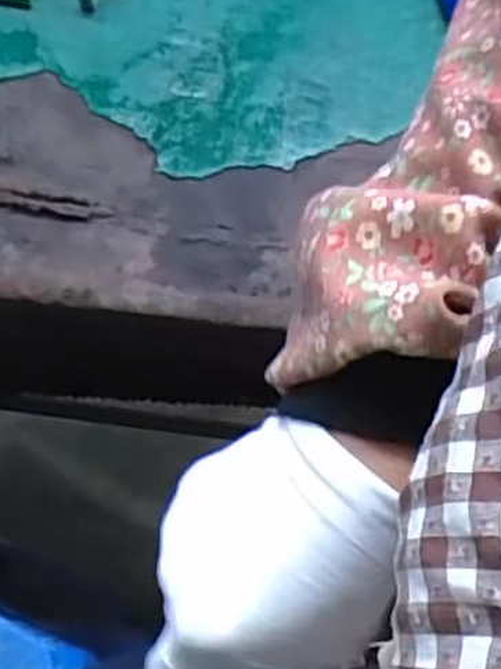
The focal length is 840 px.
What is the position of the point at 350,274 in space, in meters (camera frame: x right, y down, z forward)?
(0.031, -0.018, 0.264)

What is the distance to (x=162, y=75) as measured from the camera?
62.4 cm

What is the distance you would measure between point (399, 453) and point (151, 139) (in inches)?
15.81

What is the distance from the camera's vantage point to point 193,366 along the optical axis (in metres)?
0.62

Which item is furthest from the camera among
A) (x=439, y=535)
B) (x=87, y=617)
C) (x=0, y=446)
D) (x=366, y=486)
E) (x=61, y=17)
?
(x=0, y=446)

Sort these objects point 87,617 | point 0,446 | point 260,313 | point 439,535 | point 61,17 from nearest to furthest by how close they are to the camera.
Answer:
point 439,535, point 260,313, point 61,17, point 87,617, point 0,446

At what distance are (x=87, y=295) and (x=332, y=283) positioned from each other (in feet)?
1.06

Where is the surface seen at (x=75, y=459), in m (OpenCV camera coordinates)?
(-0.264, 0.190, 1.282)

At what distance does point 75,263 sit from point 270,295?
0.13 m

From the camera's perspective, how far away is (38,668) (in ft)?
2.48

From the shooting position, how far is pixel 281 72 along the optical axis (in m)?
0.62

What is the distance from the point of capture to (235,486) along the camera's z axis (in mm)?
286

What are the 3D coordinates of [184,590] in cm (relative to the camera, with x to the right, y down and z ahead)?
(-2.2, 8.4, 27.2)

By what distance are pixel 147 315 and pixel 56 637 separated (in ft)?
1.30

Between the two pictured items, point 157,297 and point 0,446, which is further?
point 0,446

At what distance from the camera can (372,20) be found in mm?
627

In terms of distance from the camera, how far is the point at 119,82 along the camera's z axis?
2.032ft

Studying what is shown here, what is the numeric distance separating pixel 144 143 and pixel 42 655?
1.534 feet

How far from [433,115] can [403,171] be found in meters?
0.02

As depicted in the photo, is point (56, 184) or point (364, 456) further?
point (56, 184)

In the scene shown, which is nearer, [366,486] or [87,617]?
[366,486]

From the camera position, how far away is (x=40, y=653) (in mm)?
763

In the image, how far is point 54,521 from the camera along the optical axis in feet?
3.94
